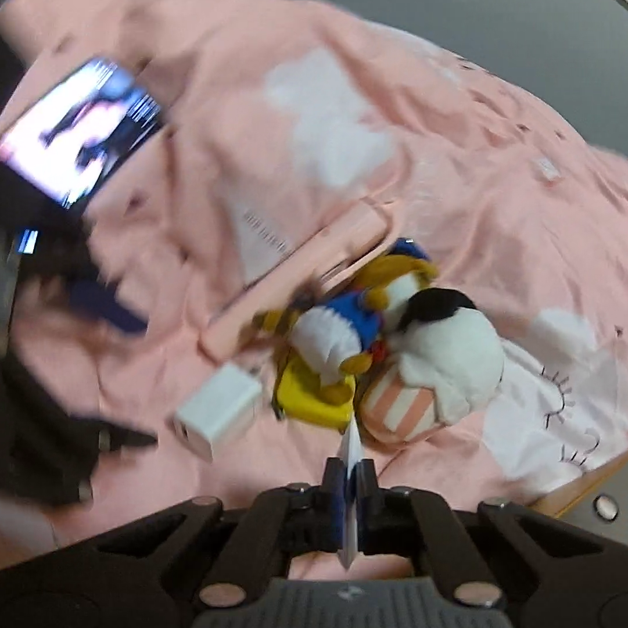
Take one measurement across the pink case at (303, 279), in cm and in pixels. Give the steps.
Real size ≈ 17.4 cm
Endpoints: (208, 354), (395, 208)
Apparent size = √((395 − 208)² + (354 − 208)²) = 237 px
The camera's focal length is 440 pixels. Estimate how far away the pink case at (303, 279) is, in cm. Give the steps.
Depth = focal length × real size ÷ apparent size = 440 × 17.4 ÷ 237 = 32.3 cm
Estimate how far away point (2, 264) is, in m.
0.121
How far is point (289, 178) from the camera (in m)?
0.276
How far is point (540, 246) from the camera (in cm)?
37.0
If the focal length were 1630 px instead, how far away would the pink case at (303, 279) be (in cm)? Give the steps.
Depth = focal length × real size ÷ apparent size = 1630 × 17.4 ÷ 237 = 119.7 cm
